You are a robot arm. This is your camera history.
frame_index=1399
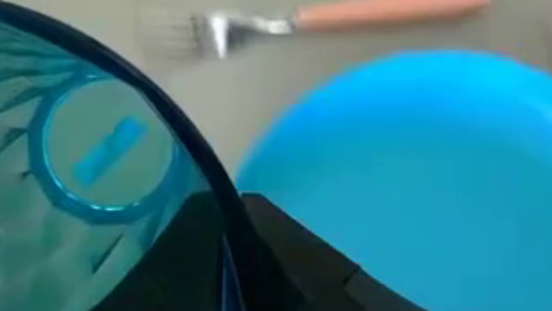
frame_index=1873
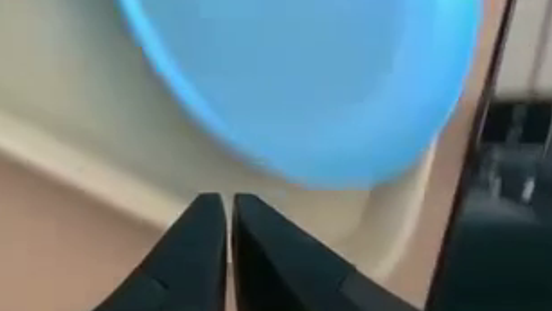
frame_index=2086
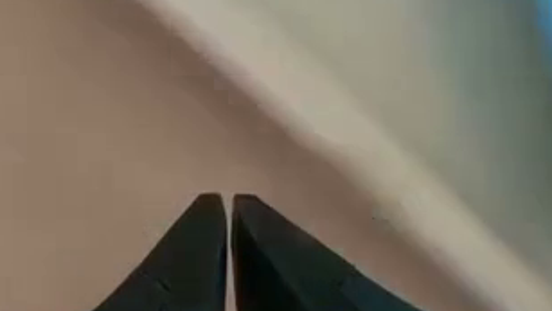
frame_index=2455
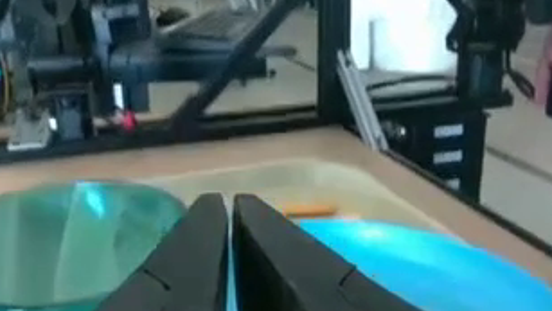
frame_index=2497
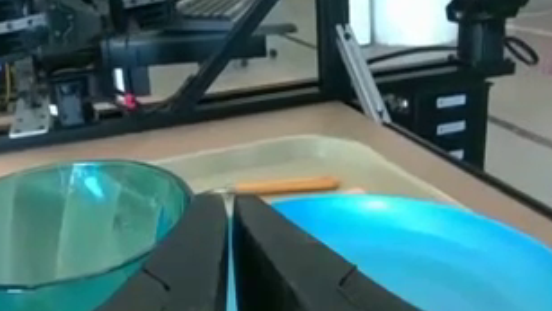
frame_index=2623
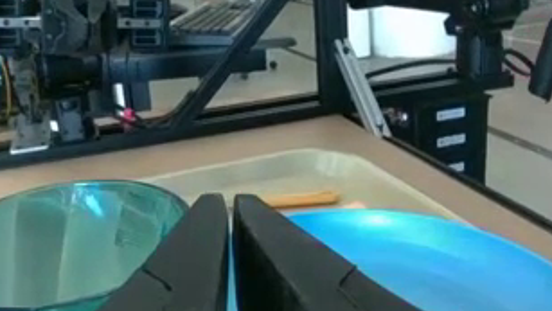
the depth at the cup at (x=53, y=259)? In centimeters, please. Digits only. 23
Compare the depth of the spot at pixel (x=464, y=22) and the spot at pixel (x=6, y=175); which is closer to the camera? spot at pixel (x=6, y=175)
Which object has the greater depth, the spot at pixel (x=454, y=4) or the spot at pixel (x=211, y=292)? spot at pixel (x=454, y=4)
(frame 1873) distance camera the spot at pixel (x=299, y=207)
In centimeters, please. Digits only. 31
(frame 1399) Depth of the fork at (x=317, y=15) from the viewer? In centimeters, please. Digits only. 30
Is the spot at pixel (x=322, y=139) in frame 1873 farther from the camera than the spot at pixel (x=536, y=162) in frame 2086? yep
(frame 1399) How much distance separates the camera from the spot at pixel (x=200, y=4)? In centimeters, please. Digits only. 29
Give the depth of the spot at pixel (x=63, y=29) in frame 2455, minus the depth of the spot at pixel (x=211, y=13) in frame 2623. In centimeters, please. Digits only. -84
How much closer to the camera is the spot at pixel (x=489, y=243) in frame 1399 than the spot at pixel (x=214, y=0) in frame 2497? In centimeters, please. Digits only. 96
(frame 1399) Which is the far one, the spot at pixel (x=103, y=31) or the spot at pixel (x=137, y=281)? spot at pixel (x=103, y=31)
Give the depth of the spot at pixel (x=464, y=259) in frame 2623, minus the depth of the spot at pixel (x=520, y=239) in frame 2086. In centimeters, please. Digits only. 20
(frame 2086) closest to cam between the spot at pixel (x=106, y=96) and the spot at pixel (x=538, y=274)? spot at pixel (x=106, y=96)
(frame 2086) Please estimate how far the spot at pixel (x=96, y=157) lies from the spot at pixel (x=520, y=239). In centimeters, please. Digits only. 16
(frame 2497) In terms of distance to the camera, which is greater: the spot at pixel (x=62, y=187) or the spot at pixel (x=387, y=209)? spot at pixel (x=387, y=209)
